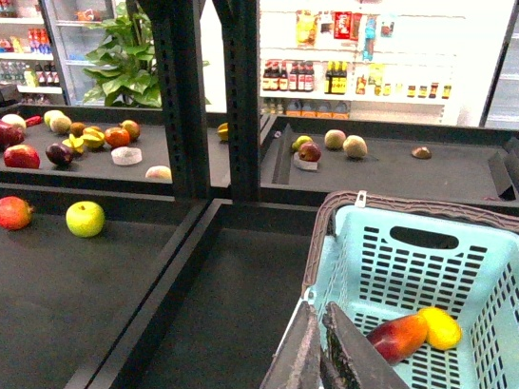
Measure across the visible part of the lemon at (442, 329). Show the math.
Physical size ≈ 6.4 cm
Edge pixels: (436, 308), (447, 348)
Size in pixels = sqrt((447 - 436)^2 + (348 - 308)^2) = 41 px
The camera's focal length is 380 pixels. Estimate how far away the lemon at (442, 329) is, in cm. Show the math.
Distance = focal length * physical size / size in pixels = 380 * 6.4 / 41 = 59.3 cm
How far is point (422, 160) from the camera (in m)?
1.417
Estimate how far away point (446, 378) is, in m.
0.570
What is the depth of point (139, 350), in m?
0.561
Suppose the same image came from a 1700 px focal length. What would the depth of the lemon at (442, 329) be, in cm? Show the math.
Distance = focal length * physical size / size in pixels = 1700 * 6.4 / 41 = 265.4 cm
